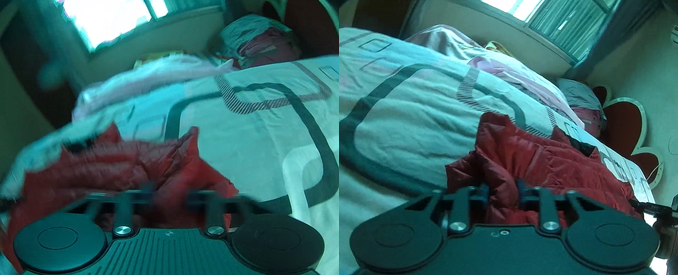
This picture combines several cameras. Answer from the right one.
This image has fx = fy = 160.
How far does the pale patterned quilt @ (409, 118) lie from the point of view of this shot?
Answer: 5.9 in
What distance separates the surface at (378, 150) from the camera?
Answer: 4.3 in
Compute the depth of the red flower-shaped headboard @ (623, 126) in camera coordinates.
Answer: 48.5 in
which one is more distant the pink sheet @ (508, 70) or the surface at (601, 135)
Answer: The surface at (601, 135)
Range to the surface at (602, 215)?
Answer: 2.5 in
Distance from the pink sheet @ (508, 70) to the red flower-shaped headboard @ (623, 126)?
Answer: 53.4 in
